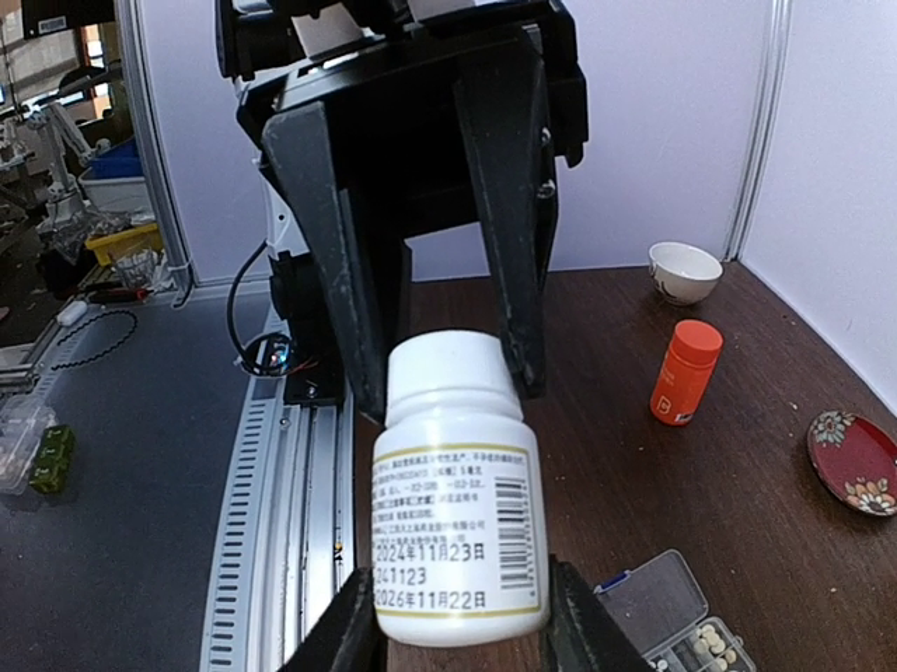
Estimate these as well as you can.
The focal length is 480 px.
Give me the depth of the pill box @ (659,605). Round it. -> 0.32 meters
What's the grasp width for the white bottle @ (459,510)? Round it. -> 0.03 meters
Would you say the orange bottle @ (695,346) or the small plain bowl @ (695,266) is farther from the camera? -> The small plain bowl
